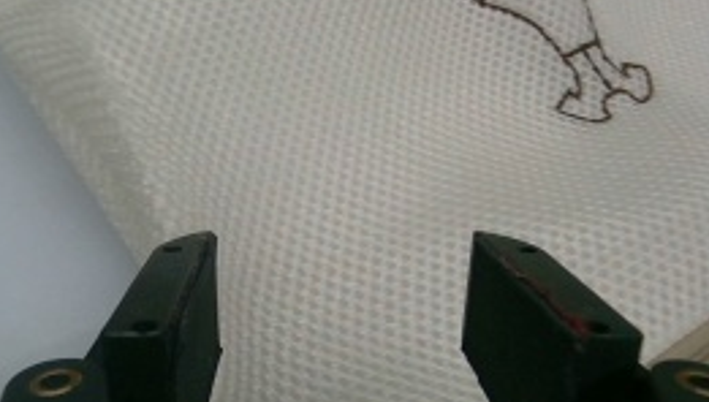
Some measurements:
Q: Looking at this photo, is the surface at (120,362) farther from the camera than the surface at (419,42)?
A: No.
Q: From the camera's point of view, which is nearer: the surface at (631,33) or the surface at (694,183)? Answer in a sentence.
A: Of the surface at (631,33) and the surface at (694,183), the lower depth value goes to the surface at (694,183).
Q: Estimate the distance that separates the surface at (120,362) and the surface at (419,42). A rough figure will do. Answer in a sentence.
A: The estimated distance from the surface at (419,42) to the surface at (120,362) is 17 cm.
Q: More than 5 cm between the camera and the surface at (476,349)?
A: Yes.
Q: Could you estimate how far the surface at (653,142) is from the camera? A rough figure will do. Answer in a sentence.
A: The surface at (653,142) appears at a camera distance of 22 cm.
